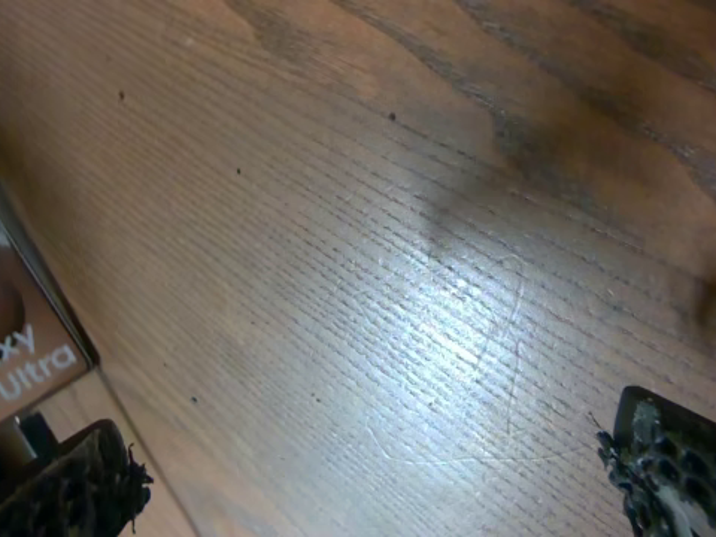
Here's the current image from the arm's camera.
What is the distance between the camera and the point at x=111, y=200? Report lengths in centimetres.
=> 20.9 centimetres
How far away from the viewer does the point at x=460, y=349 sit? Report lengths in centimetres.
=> 14.4 centimetres
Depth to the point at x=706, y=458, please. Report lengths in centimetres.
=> 6.8 centimetres
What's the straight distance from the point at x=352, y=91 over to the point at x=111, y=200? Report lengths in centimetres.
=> 13.0 centimetres
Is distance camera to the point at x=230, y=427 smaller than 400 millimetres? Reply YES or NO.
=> YES
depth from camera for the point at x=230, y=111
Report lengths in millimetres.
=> 161 millimetres
